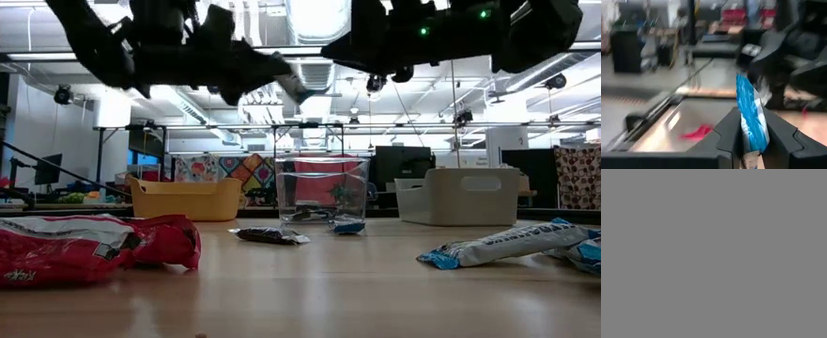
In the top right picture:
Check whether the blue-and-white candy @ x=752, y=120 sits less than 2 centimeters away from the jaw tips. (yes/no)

no

